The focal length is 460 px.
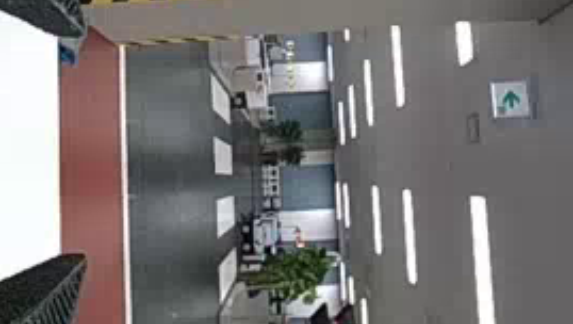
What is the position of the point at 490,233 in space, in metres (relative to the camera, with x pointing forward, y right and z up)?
(3.876, 1.663, -0.580)

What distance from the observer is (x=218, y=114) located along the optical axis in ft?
23.789

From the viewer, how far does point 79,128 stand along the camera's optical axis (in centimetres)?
240.9

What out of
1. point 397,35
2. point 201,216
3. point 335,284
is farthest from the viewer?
point 335,284

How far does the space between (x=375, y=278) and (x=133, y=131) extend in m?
7.157

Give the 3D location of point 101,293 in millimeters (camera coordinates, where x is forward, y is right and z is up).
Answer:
(2616, -1062, -748)

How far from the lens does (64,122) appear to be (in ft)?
7.368

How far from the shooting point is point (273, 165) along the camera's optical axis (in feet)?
43.587

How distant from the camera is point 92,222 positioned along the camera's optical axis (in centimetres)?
254.0

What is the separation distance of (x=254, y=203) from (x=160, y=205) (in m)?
8.534

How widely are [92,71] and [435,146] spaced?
3.783 meters

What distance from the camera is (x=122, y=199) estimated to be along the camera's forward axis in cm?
300.3

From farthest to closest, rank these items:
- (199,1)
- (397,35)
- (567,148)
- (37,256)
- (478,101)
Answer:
1. (397,35)
2. (478,101)
3. (567,148)
4. (199,1)
5. (37,256)

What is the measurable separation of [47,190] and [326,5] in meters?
2.191

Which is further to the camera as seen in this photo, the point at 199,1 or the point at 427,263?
the point at 427,263

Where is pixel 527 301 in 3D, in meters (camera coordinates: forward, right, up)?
(3.364, 1.689, -0.981)

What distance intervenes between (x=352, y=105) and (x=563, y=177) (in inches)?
317.38

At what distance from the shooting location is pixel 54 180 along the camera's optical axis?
0.539m

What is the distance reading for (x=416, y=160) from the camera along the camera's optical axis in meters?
5.998

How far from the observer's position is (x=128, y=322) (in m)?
3.032

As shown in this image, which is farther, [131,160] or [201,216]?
[201,216]

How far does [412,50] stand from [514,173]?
9.610 ft

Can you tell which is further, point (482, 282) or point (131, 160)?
point (482, 282)
